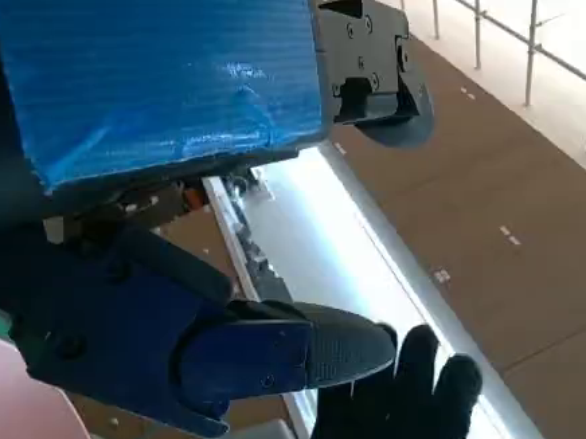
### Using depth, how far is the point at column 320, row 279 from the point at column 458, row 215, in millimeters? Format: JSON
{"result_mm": 737}

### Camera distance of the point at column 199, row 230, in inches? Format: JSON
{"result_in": 100.9}

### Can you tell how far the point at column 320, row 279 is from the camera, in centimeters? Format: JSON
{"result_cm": 253.7}

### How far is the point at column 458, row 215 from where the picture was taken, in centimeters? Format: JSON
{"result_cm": 217.4}

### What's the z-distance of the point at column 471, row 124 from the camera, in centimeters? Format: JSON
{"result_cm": 250.9}

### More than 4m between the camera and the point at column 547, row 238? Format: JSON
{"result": false}

